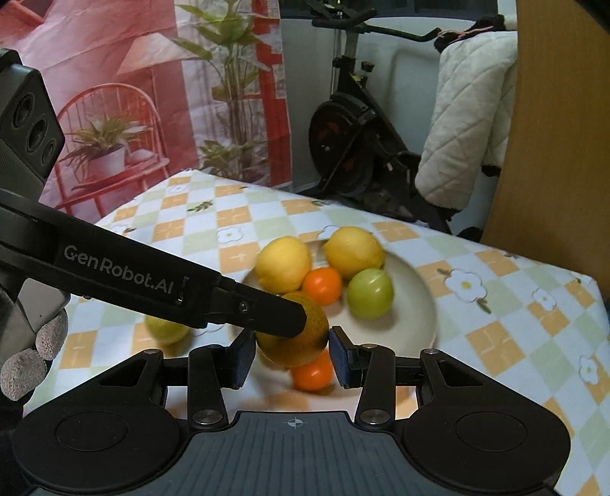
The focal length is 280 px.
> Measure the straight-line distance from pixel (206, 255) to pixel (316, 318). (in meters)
0.265 metres
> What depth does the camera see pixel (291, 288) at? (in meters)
0.278 metres
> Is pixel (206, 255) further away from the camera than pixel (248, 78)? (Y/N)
N
